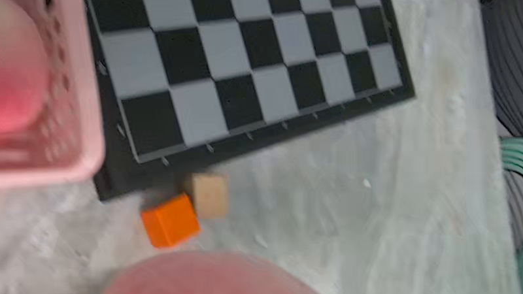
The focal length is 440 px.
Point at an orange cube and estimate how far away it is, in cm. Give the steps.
Position in the image: (169, 221)
Opposite edges: (147, 233), (195, 213)
Size in pixels = sqrt((195 - 147)^2 + (233 - 213)^2) = 52 px
Physical size: about 3.9 cm
Distance = focal length * physical size / size in pixels = 440 * 3.9 / 52 = 33.0 cm
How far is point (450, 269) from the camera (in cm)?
55.1
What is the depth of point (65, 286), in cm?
30.3
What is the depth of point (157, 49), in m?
0.31
